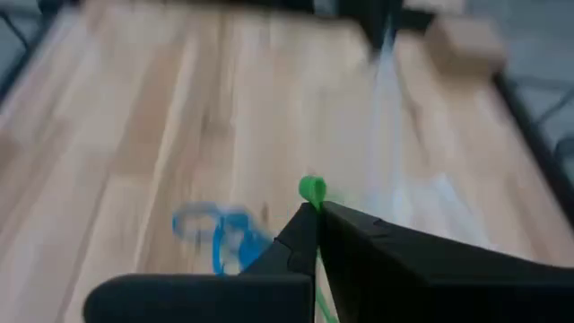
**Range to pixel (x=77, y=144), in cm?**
about 33.0 cm

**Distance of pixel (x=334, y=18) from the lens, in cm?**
about 54.6 cm

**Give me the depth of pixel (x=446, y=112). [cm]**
about 46.5 cm

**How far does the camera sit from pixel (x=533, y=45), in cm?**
about 213.7 cm

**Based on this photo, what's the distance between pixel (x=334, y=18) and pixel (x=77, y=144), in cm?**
about 46.6 cm

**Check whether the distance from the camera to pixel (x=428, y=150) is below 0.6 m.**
yes

